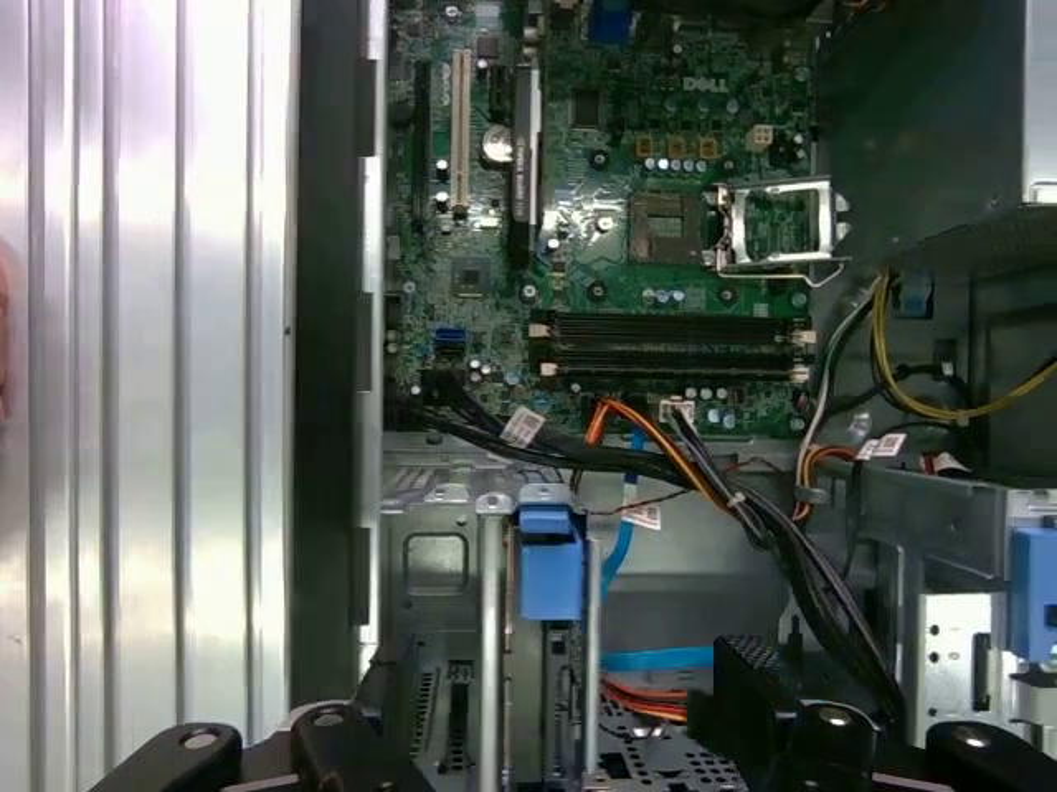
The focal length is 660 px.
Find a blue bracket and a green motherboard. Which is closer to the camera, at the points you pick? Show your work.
Blue bracket: pixel (1033, 545), depth ≈ 22.8 cm
Green motherboard: pixel (564, 309), depth ≈ 36.9 cm
Depths: 22.8 < 36.9
Answer: blue bracket
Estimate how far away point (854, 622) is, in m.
0.28
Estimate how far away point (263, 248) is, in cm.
37.5
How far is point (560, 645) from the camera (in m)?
0.23
